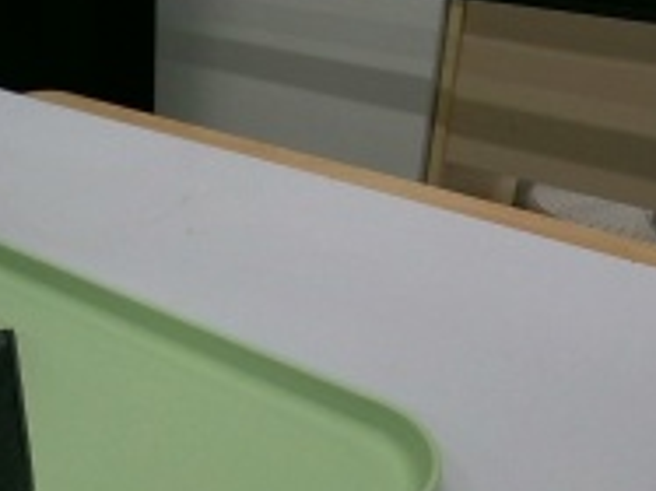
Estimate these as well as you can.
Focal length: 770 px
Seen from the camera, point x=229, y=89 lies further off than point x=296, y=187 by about 1231 mm.
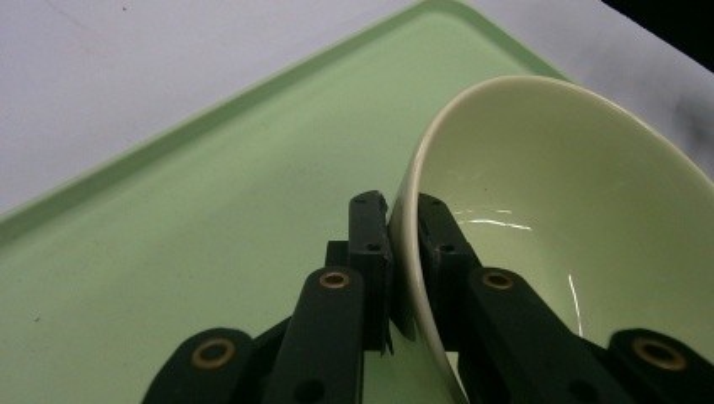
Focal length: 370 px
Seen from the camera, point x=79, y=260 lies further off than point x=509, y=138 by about 21 mm.
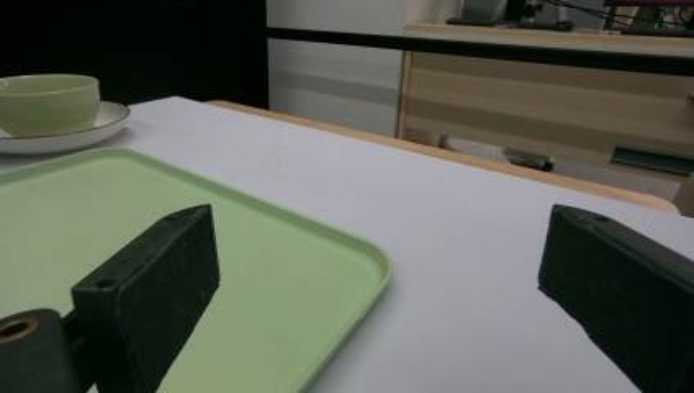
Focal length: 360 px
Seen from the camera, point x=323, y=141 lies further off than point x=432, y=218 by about 176 mm.
